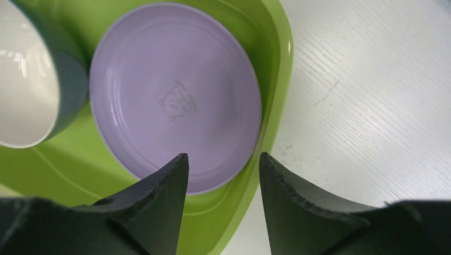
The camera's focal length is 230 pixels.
If a crop mistakenly cut the part of the round white bowl @ (21,90) out of the photo, which half was kept, left or right? Format: JSON
=> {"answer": "right"}
Measuring sideways from the lime-green plastic-looking tray @ (53,170), which edge of the frame, right or left, could a ruler reach only in the longest distance? Format: JSON
=> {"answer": "right"}
